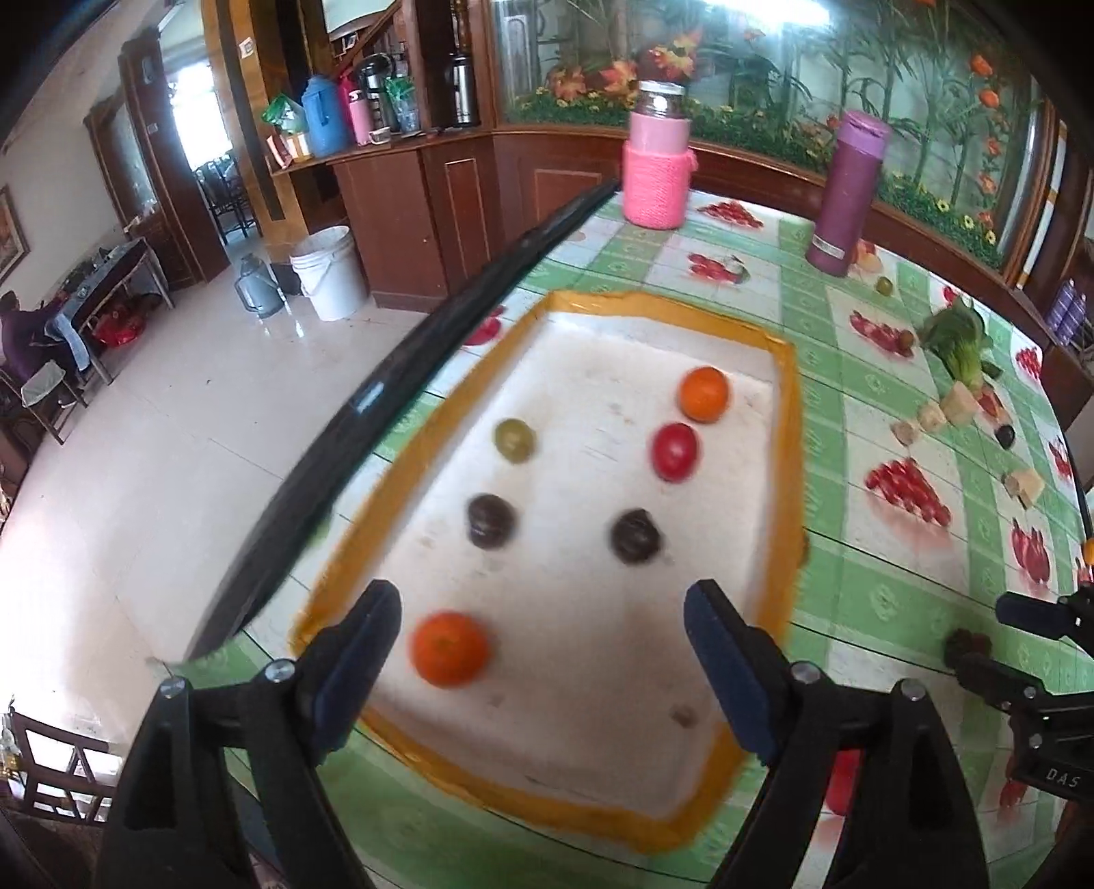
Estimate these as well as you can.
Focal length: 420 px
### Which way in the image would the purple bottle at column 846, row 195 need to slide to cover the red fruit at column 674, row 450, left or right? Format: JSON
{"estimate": "left"}

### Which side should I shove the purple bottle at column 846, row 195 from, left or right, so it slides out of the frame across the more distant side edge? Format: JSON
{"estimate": "right"}

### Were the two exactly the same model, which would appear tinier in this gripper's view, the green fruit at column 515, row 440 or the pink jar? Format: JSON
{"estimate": "the pink jar"}

